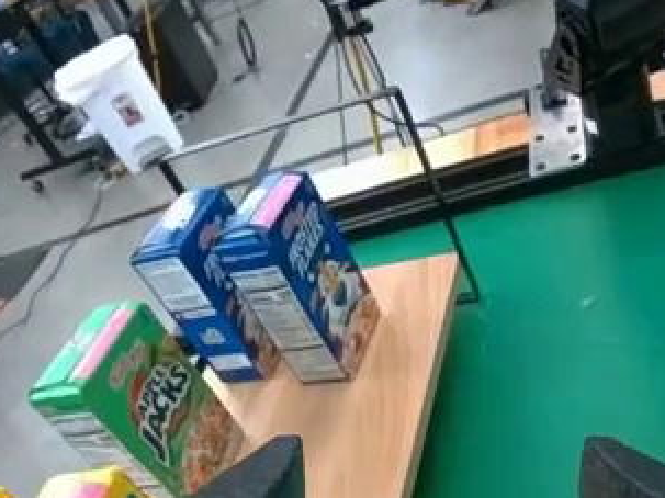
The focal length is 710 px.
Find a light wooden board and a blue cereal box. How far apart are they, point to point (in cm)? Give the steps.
Light wooden board: pixel (356, 420), depth ≈ 44.5 cm
Blue cereal box: pixel (176, 259), depth ≈ 44.6 cm
Difference across the image ≈ 15.1 cm
Depth difference = 44.6 - 44.5 = 0.1 cm
Straight-line distance = √(difference across the image² + depth difference²) = √(15.1² + 0.1²) = 15.1 cm
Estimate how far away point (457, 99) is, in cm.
294.2
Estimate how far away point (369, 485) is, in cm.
40.1
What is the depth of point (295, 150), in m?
3.232
